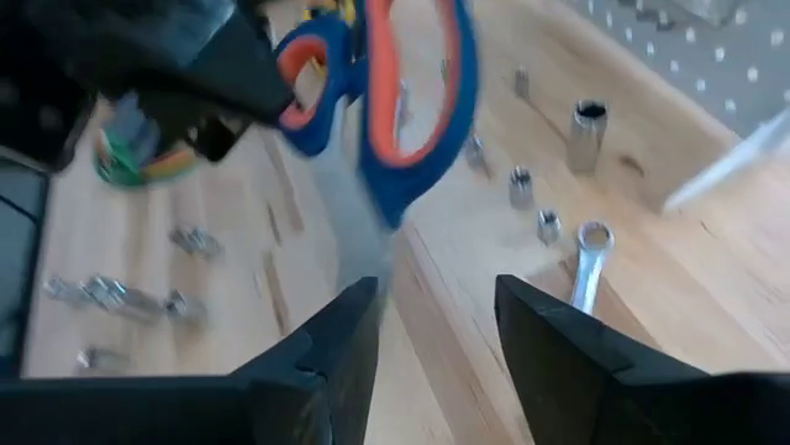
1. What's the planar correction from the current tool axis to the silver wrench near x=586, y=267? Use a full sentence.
The sideways and vertical offset from the gripper's axis to the silver wrench near x=586, y=267 is 0.107 metres right and 0.062 metres down.
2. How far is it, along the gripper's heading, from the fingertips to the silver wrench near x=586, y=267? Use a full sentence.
Ignoring sideways offset, the silver wrench near x=586, y=267 is ahead of the fingertips along the gripper's pointing direction by 0.138 metres.
